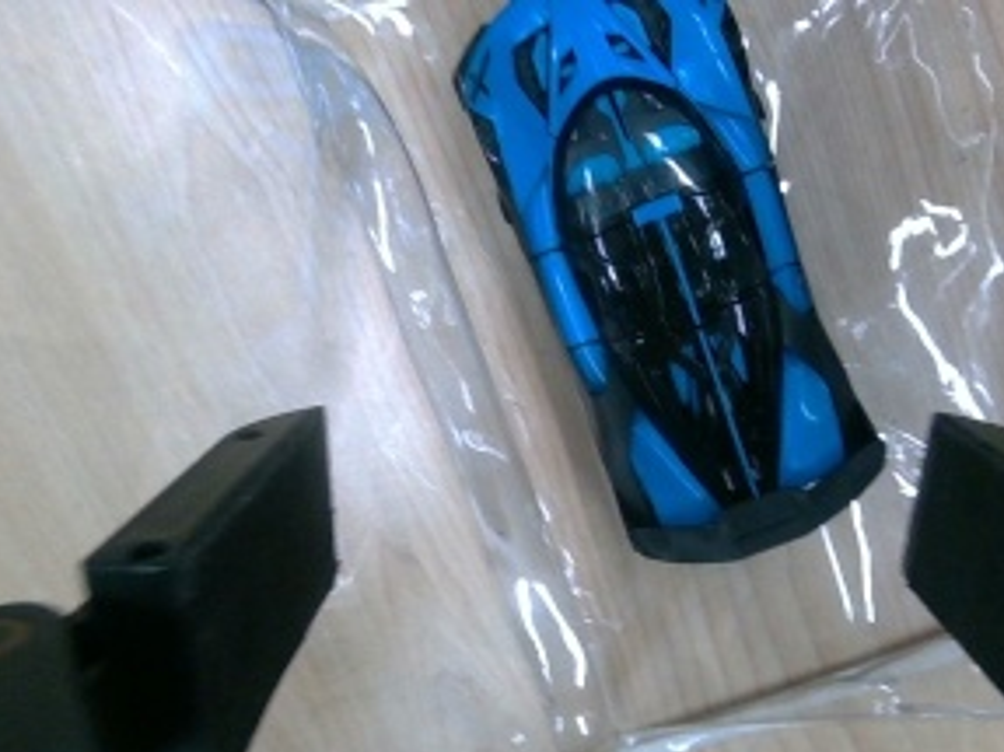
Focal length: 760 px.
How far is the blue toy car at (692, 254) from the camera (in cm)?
18.7
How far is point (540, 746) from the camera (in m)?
0.247
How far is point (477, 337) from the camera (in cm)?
21.6
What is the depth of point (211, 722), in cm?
6.8
